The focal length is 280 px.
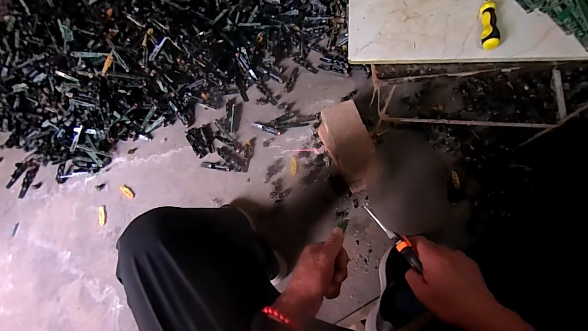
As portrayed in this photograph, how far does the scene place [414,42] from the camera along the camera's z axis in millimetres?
427

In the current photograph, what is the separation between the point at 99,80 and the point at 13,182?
0.434m

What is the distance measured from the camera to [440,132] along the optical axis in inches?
32.15

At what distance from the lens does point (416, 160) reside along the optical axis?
81.1 centimetres

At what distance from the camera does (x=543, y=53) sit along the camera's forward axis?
0.403 metres

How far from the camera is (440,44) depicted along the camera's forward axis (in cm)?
42.2

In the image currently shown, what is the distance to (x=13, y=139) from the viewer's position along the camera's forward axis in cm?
90.0

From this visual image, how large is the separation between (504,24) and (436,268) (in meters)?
0.372

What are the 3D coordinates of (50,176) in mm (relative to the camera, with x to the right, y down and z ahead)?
(-758, 35, 874)

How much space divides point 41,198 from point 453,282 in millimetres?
1107

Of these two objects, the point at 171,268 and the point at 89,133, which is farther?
the point at 89,133

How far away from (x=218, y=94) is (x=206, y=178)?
287 millimetres

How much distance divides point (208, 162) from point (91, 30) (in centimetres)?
50.1

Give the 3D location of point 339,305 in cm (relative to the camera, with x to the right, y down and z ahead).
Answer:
(11.4, 35.2, 70.3)

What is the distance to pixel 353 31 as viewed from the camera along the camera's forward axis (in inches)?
17.48

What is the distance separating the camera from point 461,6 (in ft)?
1.435

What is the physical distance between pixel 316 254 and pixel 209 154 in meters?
0.598

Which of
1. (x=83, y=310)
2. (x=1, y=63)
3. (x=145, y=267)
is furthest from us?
(x=1, y=63)

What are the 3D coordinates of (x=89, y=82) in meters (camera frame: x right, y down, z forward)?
(-0.597, -0.244, 0.821)

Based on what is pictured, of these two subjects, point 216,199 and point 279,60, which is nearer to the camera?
point 216,199

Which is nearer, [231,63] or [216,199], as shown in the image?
[216,199]

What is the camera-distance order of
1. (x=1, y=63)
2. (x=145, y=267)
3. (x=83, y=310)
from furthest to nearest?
(x=1, y=63)
(x=83, y=310)
(x=145, y=267)

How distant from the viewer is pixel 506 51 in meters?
0.408
